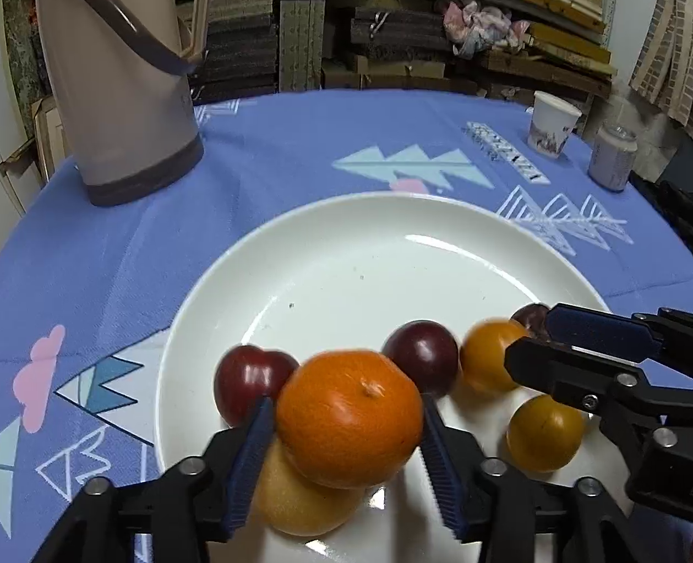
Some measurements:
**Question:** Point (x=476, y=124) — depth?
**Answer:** Measured from the camera, point (x=476, y=124) is 44.8 centimeters away.

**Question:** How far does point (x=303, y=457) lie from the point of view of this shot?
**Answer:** Measured from the camera, point (x=303, y=457) is 8.6 centimeters away.

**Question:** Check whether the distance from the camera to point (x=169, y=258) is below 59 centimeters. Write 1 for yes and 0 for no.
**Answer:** 1

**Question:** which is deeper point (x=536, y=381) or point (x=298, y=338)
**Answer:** Comparing point (x=298, y=338) and point (x=536, y=381), the more distant object is point (x=298, y=338).

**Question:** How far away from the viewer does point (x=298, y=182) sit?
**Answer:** Point (x=298, y=182) sits 30.6 centimeters from the camera.

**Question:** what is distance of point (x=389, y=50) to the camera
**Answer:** In this image, the depth of point (x=389, y=50) is roughly 105.3 centimeters.

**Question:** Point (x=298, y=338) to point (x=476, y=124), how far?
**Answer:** Measured point to point, point (x=298, y=338) and point (x=476, y=124) are 43.9 centimeters apart.

